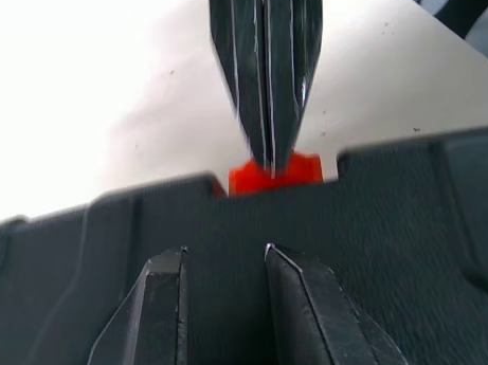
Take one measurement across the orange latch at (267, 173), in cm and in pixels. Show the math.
True size ≈ 2.6 cm
Edges: (229, 180), (320, 164)
Size in the image = √((320 − 229)² + (180 − 164)²) = 92 px
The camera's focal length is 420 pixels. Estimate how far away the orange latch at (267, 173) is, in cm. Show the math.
Distance = focal length × true size / size in the image = 420 × 2.6 / 92 = 11.9 cm
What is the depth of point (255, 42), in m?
0.108
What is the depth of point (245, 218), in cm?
11.1
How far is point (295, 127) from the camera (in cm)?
11.3
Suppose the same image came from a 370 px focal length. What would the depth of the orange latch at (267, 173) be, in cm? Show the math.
Distance = focal length × true size / size in the image = 370 × 2.6 / 92 = 10.5 cm
